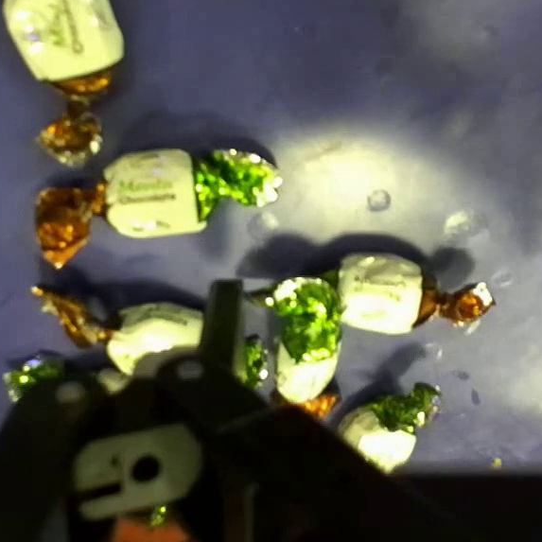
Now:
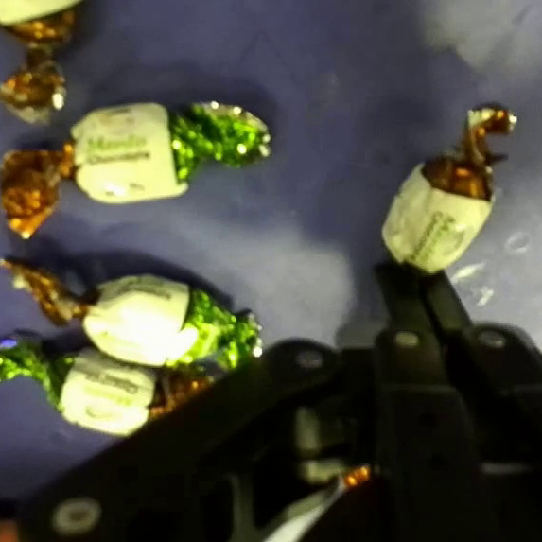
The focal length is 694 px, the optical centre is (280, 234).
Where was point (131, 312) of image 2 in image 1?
[152, 337]
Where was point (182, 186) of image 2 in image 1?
[202, 224]
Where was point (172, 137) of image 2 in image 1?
[195, 181]
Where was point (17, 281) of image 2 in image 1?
[45, 306]
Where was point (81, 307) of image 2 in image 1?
[106, 332]
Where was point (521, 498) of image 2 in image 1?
on the gripper
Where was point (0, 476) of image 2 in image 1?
hidden
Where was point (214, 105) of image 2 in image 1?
[232, 152]
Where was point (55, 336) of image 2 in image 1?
[77, 356]
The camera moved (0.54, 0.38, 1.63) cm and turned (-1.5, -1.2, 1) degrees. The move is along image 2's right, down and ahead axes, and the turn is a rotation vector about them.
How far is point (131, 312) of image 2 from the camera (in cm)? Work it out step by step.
Match in image 1: (152, 337)
Lens distortion: small
With the camera's turn undone = (152, 337) rotated by (1.5, 1.2, -1) degrees = (169, 320)
Disparity in x = 169 - 131 = 38 px
Pixels from centre = 169 - 280 = -111 px
Depth = (focal length × move right - pixels from centre × move ahead) / disparity = (694 × 0.54 - (-111) × 1.63) / 38 = (374.76 - (-180.93)) / 38 = 555.69 / 38 = 14.6 cm
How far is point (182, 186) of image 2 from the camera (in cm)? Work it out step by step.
Match in image 1: (202, 224)
Lens distortion: small
With the camera's turn undone = (202, 224) rotated by (1.5, 1.2, -1) degrees = (216, 207)
Disparity in x = 216 - 182 = 34 px
Pixels from centre = 216 - 280 = -64 px
Depth = (focal length × move right - pixels from centre × move ahead) / disparity = (694 × 0.54 - (-64) × 1.63) / 34 = (374.76 - (-104.32)) / 34 = 479.08 / 34 = 14.1 cm
